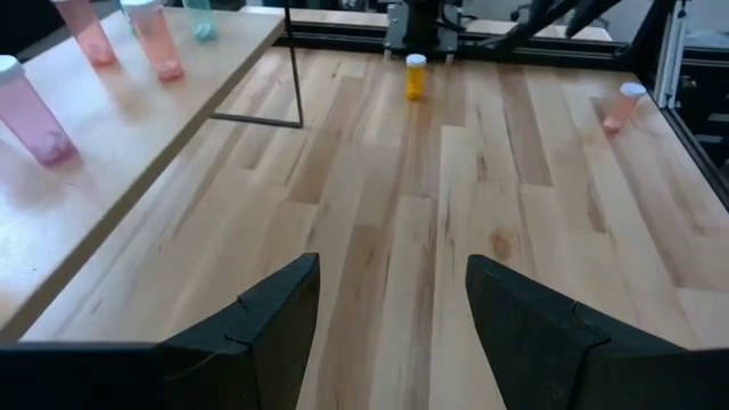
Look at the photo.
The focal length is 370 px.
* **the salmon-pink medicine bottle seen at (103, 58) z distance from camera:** 32.5 cm.
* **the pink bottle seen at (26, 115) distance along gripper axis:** 12.6 cm.
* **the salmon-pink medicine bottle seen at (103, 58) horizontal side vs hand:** Left.
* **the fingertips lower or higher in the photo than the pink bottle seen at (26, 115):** Lower.
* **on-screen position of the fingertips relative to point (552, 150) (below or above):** Below.
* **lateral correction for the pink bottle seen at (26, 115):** Left: 21.3 cm.
